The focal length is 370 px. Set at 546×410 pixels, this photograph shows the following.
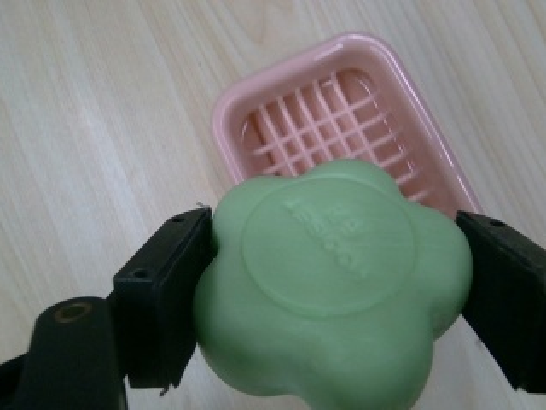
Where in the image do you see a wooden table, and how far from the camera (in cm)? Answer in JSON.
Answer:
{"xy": [62, 128], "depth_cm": 19.3}

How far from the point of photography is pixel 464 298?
0.076 meters

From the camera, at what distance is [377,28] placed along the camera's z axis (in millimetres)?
186

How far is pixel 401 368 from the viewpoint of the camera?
0.061 m

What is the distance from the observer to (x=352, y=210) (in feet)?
0.237

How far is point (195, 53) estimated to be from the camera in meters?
0.192

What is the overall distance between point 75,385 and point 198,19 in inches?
7.41

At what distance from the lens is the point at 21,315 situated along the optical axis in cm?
18.4

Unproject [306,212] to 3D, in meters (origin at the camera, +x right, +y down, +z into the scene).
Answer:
(0.007, 0.002, 0.074)

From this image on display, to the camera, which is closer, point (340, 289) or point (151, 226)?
point (340, 289)

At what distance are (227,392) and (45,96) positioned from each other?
17.3cm

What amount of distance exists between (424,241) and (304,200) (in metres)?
0.025

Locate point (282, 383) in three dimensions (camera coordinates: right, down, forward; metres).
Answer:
(0.002, 0.032, 0.067)

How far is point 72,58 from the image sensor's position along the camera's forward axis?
0.646ft

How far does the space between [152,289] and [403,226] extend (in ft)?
0.156

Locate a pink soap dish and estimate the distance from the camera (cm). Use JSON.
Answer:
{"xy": [231, 106], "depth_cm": 15.3}

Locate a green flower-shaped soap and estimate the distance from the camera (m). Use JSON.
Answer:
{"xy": [335, 282], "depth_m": 0.067}

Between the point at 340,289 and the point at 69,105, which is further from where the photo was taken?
the point at 69,105

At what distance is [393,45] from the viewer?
0.185 meters

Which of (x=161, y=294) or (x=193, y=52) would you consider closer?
(x=161, y=294)
